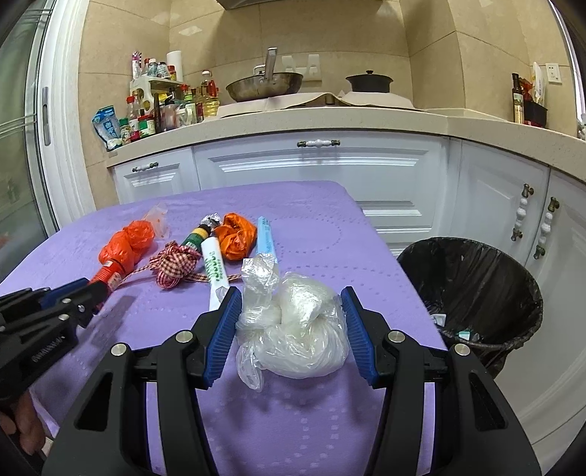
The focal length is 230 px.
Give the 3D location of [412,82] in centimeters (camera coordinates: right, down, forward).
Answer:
(62.6, -80.9, 88.9)

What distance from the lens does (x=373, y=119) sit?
545 millimetres

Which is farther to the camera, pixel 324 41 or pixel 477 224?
pixel 324 41

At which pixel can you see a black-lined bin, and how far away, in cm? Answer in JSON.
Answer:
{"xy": [475, 285], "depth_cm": 34.0}

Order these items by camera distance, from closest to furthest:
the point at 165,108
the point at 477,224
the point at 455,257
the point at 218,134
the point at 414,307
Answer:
the point at 414,307 → the point at 455,257 → the point at 477,224 → the point at 218,134 → the point at 165,108

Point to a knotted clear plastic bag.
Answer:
(302, 330)

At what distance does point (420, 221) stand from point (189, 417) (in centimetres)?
79.9

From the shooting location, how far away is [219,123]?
0.588m

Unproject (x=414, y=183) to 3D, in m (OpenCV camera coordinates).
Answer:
(0.377, -0.167, 0.634)

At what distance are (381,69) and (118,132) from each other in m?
1.258

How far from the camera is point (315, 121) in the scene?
567mm

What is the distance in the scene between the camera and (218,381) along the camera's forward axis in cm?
11.9

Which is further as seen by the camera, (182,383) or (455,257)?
(455,257)

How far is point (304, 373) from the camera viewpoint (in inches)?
3.50

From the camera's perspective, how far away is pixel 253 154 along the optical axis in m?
0.645

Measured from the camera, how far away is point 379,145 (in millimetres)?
590

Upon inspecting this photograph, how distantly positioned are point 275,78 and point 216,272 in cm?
76.1

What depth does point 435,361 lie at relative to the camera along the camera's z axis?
0.064 meters

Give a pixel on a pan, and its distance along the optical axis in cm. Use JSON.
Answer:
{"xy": [264, 85], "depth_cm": 69.2}

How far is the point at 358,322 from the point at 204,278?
0.566 feet
